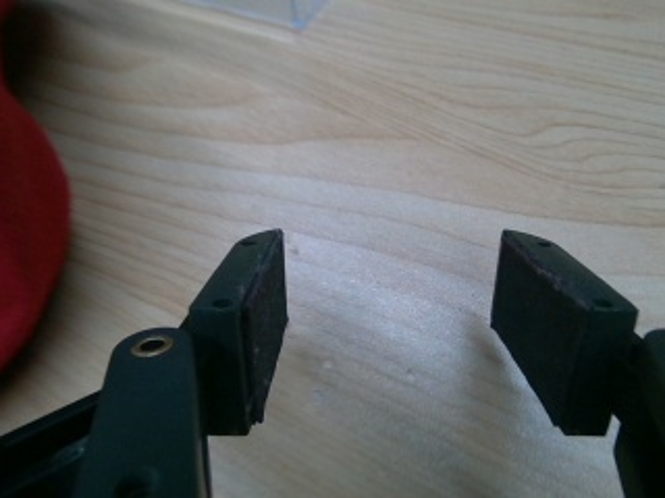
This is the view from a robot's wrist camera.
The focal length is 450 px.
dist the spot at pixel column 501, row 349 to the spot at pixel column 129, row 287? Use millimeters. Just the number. 102
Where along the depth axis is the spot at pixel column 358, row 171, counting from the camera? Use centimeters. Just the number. 14.4
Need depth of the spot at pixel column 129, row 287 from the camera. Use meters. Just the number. 0.130
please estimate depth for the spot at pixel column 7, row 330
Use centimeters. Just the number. 11.7
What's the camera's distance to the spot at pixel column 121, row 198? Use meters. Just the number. 0.147
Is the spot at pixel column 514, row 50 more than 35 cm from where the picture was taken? no
